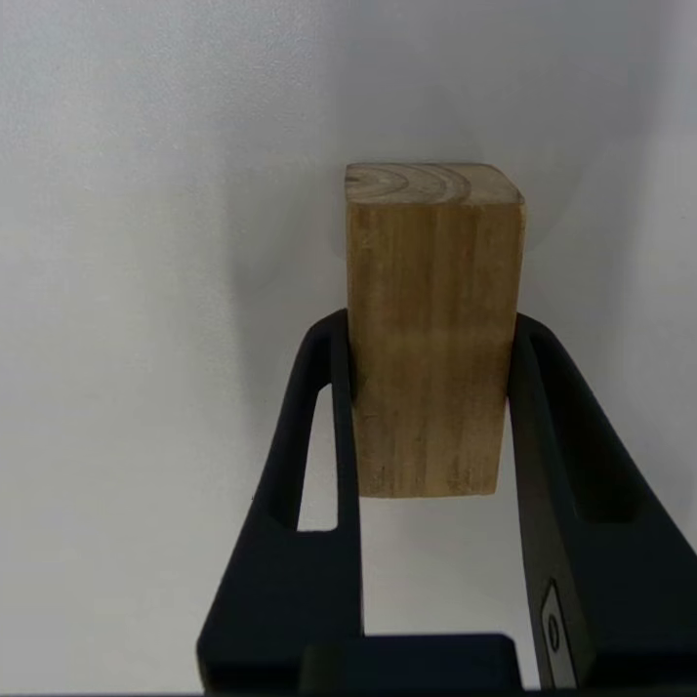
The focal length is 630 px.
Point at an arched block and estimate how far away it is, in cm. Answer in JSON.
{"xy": [432, 323], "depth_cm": 10.4}
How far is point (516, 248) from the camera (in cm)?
9.8
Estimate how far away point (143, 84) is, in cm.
11.0
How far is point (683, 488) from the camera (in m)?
0.163
